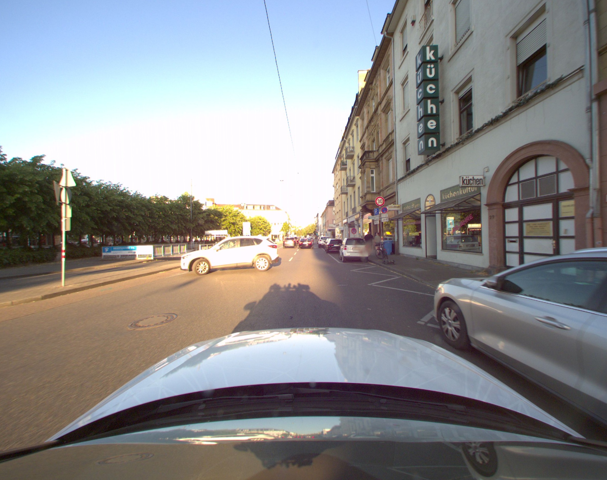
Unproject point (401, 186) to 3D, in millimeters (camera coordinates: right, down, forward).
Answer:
(6740, -3647, 16407)

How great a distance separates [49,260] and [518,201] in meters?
27.4

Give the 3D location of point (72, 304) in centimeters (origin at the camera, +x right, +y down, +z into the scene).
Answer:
(-615, 170, 647)

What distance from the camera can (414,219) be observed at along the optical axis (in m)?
15.9

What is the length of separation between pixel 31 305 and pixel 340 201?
46515 mm

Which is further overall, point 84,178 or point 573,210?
point 84,178

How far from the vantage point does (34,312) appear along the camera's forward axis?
576 centimetres

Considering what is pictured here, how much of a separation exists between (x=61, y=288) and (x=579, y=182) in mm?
15457

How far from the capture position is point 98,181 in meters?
24.8

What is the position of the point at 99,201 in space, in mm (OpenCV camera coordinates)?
(-19273, -3548, 22875)

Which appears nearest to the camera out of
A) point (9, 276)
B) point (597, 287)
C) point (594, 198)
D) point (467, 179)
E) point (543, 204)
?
point (597, 287)

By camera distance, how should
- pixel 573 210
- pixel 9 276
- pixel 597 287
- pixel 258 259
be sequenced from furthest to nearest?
pixel 9 276
pixel 258 259
pixel 573 210
pixel 597 287

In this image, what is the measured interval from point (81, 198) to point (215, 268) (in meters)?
17.9

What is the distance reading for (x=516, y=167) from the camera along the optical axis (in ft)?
24.7

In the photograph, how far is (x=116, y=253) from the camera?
1934cm

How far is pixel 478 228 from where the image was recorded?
9.02 meters

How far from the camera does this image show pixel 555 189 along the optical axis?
20.6ft

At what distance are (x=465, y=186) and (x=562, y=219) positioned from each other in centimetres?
291

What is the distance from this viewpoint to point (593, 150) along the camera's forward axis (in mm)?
5197

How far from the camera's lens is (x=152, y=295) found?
7126 mm

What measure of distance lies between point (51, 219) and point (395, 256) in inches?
921

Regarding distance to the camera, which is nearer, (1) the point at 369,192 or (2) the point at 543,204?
(2) the point at 543,204

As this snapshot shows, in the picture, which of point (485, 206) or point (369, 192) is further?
point (369, 192)
